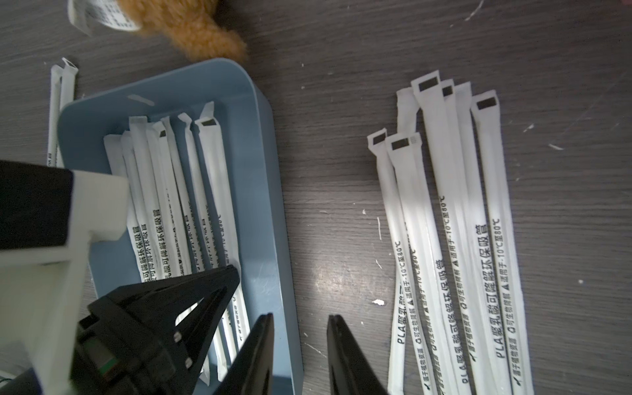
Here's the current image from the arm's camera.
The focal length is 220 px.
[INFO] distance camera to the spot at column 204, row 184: 19.9 centimeters
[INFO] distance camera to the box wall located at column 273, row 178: 16.1 centimeters
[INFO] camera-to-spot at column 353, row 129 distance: 15.8 centimeters
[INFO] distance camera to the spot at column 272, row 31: 16.3 centimeters
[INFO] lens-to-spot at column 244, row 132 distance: 17.9 centimeters
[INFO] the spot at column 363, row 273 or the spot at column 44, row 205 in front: the spot at column 44, row 205
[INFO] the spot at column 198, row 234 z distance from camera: 20.8 centimeters
